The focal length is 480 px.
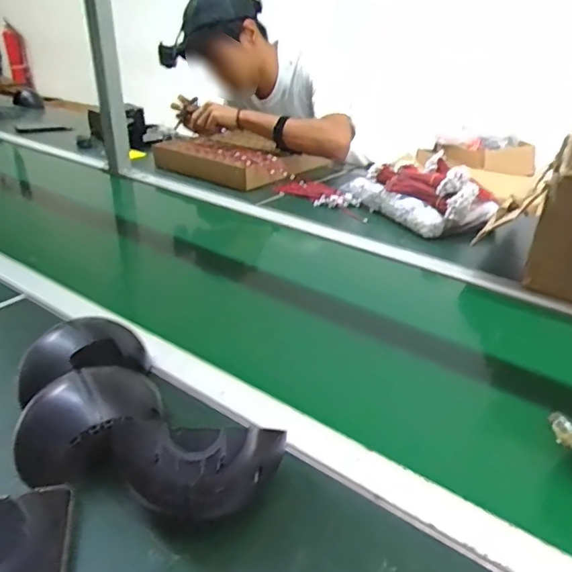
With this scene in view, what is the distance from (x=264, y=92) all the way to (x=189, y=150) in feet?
0.900

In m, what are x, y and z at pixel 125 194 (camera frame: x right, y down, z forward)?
(-0.405, -0.232, 1.206)

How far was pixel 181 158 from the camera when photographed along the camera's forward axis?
1163 millimetres

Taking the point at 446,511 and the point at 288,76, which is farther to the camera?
the point at 288,76

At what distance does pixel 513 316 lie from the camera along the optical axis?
30.53 inches

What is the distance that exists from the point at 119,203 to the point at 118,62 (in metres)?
0.331

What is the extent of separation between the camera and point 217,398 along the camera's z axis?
1.573 feet

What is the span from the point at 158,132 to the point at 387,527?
139.5 centimetres

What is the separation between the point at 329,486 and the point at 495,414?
1.474 feet

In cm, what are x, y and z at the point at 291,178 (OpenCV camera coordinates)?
(1.3, -25.1, 111.7)

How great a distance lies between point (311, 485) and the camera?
0.392 metres

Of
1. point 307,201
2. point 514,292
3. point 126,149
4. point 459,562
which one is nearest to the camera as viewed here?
point 459,562

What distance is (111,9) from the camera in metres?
1.035

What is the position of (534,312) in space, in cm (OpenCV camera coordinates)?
(39.2, 4.2, 75.3)

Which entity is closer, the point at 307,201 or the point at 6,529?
the point at 6,529

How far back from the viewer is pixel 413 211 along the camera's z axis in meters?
0.907

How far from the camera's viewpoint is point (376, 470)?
0.421 m

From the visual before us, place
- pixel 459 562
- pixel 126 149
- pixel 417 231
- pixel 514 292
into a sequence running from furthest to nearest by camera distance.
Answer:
pixel 126 149
pixel 417 231
pixel 514 292
pixel 459 562

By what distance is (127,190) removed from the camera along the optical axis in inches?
47.41

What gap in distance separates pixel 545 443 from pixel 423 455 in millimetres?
177

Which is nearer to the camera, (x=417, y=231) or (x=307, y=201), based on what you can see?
(x=417, y=231)

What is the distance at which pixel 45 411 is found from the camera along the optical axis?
0.403 metres

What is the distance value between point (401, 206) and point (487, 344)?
305 mm
